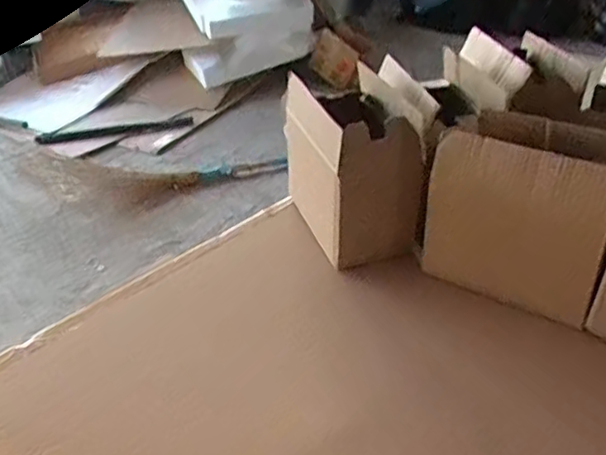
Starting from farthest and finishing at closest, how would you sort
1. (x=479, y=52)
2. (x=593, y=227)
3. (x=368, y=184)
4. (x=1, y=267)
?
(x=1, y=267) → (x=479, y=52) → (x=368, y=184) → (x=593, y=227)

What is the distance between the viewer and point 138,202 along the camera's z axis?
2664 mm

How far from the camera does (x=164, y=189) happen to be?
2726mm

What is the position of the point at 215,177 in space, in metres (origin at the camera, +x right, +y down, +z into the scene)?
(-0.421, -0.240, 2.959)

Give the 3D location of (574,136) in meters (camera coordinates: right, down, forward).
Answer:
(0.385, -0.129, 0.871)

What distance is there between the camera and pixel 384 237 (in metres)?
0.91

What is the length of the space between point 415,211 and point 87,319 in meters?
0.49

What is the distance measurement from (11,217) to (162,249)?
641mm

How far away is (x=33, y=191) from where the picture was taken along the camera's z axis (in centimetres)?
262.3

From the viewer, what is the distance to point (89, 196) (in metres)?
2.60

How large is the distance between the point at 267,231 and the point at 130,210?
71.15 inches

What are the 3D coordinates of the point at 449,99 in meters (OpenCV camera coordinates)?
(0.266, -0.232, 1.118)

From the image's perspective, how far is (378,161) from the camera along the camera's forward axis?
0.87m

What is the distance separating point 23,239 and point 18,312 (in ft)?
1.71

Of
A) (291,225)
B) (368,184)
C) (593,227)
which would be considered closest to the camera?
(593,227)

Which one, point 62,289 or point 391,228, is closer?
point 391,228

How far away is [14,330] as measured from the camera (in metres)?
1.94

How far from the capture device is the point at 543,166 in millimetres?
754

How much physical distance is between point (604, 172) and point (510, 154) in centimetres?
11.3

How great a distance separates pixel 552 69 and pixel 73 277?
1820 mm

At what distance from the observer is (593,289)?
81.2cm

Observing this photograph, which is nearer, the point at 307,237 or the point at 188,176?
the point at 307,237

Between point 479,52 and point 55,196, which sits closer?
point 479,52
